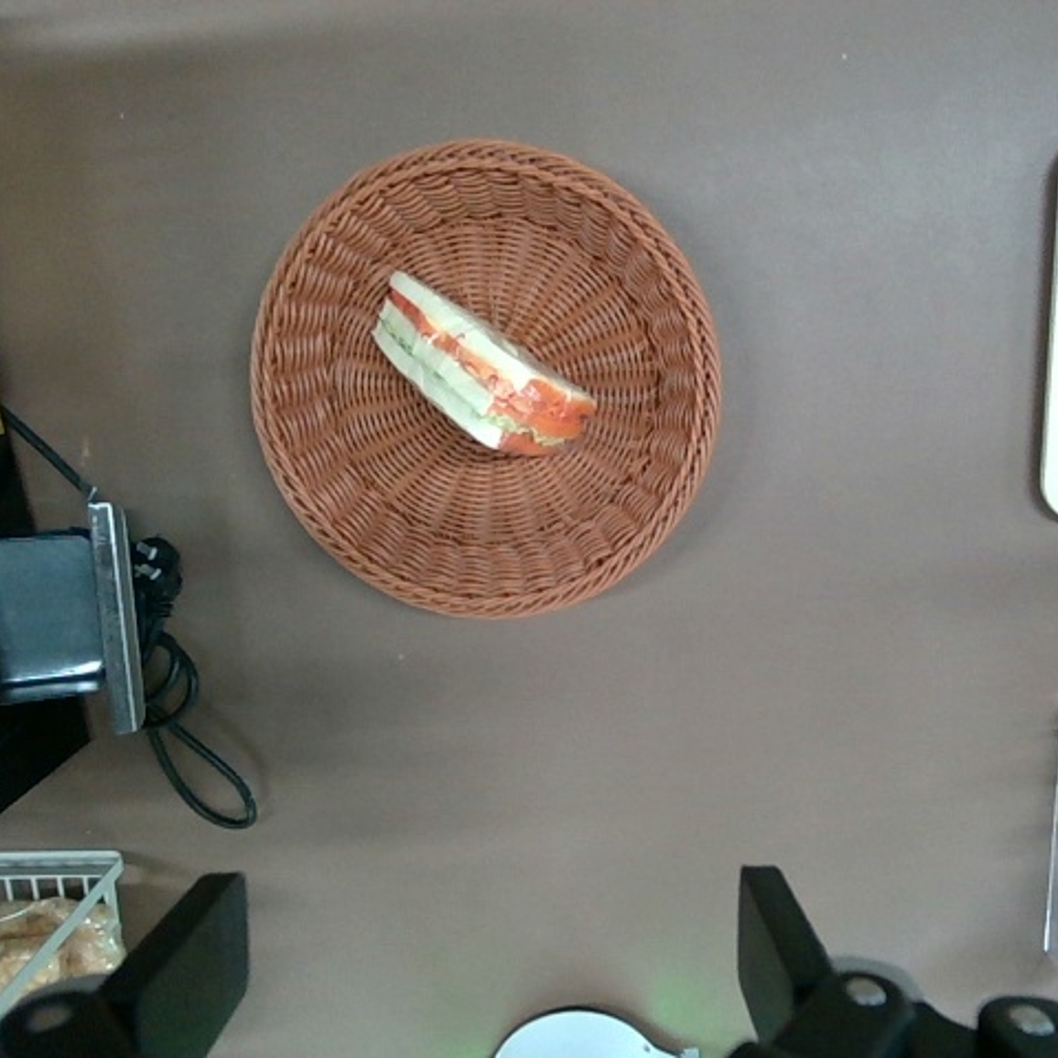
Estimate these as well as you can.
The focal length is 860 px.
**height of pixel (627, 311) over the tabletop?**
It's 1.6 cm up.

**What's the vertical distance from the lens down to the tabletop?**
The camera is at 59.6 cm.

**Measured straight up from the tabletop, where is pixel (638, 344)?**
Its height is 1.5 cm.

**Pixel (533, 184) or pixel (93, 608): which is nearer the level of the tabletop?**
It's pixel (533, 184).

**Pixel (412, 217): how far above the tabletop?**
It's 2.9 cm up.

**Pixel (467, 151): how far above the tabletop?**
Its height is 4.7 cm.

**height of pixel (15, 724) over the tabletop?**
It's 8.8 cm up.

